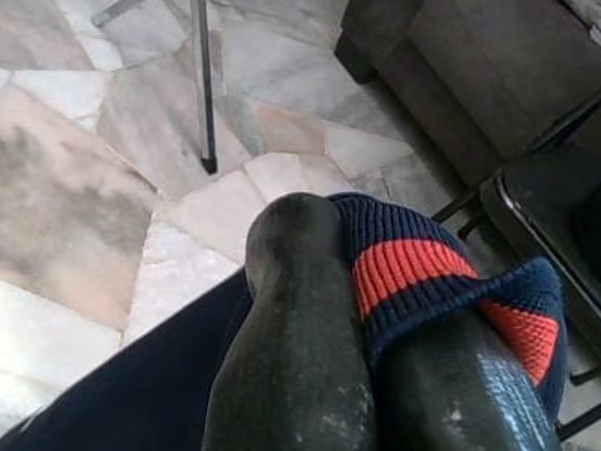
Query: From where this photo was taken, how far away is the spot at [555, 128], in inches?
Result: Approx. 41.4 inches
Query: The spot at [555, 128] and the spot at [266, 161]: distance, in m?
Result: Approx. 0.577 meters
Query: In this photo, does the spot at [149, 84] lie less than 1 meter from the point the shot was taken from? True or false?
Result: False
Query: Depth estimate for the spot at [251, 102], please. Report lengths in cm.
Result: Approx. 139.1 centimeters
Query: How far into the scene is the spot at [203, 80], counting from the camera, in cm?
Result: Approx. 113.1 centimeters
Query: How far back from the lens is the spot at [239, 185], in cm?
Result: Approx. 123.4 centimeters
